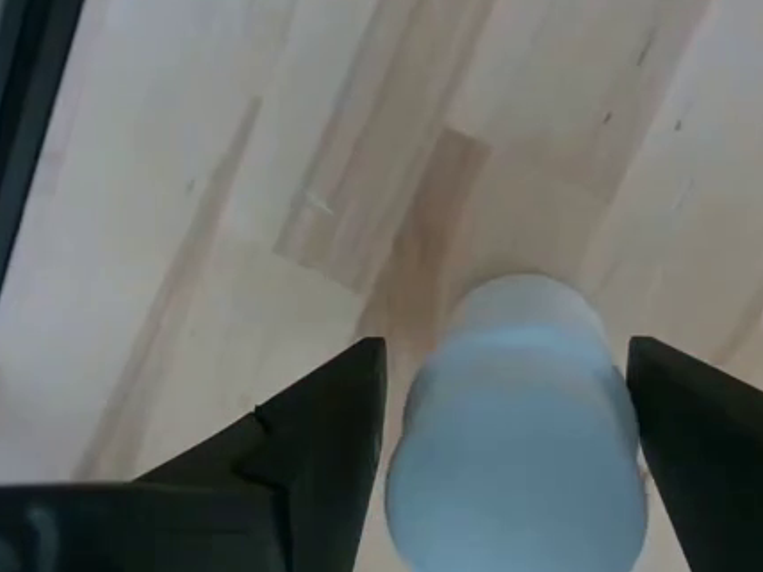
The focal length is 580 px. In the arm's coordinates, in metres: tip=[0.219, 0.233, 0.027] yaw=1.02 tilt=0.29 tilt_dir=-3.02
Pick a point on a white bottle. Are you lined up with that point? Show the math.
White bottle: at (512, 433)
Going straight down, the gripper lands at: (521, 368)
Offset right in the picture ≈ 0.001 m
Offset up in the picture ≈ 0.000 m
Picture right, in the arm's axes = (cos(yaw), sin(yaw)) = (cos(1.02), sin(1.02)) = (0.523, 0.852)
Picture up, in the arm's axes = (-sin(yaw), cos(yaw)) = (-0.852, 0.523)
Move = offset right · picture right + offset up · picture up = 0.001 · (0.523, 0.852) + 0.000 · (-0.852, 0.523) = (0.001, 0.001) m
Target = tip + move = (0.219, 0.233) + (0.001, 0.001) = (0.220, 0.234) m
Distance to move = √(0.001² + 0.001²) = 0.001 m
Lined up (within 0.02 m)? 0.001 < 0.02, so yes
